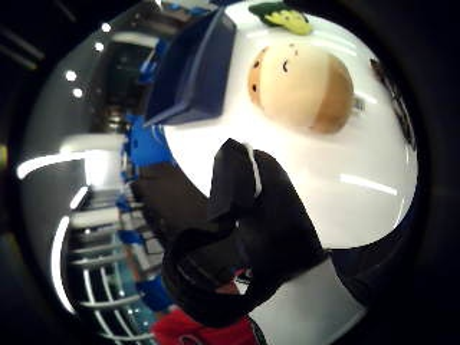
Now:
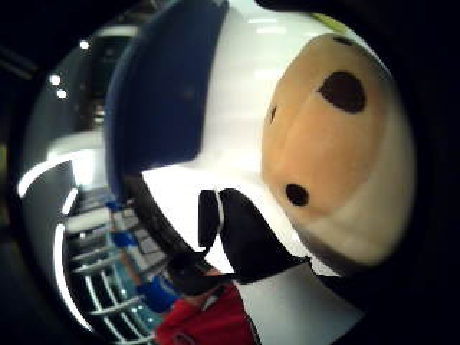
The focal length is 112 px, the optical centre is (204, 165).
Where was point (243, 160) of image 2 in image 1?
[245, 111]
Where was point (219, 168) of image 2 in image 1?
[231, 120]
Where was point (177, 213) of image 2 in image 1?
[198, 168]
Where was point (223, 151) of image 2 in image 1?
[234, 109]
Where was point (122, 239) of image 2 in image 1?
[128, 237]
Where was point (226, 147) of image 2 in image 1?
[235, 107]
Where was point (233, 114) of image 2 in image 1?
[238, 89]
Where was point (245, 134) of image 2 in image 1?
[245, 98]
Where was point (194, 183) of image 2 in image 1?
[214, 135]
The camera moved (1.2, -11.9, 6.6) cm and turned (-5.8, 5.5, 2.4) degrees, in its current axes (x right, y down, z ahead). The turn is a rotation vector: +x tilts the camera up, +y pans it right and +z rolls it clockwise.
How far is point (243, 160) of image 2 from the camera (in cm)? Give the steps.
Match in image 1: (245, 111)
Lens distortion: too large to triangulate
Depth by eye ≈ 12.1 cm
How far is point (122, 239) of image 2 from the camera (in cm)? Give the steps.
Match in image 1: (128, 237)
Lens distortion: too large to triangulate
Depth by eye ≈ 131.4 cm
